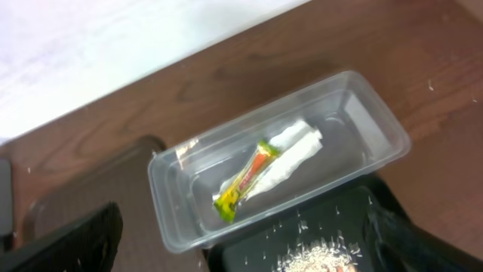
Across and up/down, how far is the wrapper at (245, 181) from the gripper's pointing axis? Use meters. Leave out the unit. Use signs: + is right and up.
0.008, -0.150
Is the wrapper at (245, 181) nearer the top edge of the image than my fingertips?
yes
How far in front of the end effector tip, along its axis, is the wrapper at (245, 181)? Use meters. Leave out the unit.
0.240
